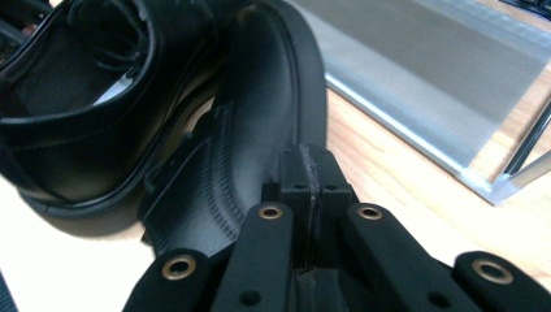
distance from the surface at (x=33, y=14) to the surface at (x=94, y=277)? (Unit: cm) 22.4 centimetres
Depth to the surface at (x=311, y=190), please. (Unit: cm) 8.1 centimetres
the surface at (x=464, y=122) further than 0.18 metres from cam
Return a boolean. true
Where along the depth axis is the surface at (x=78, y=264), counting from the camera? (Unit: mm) 183 millimetres
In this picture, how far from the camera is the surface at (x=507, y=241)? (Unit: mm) 209 millimetres
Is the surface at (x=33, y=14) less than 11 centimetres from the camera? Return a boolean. false
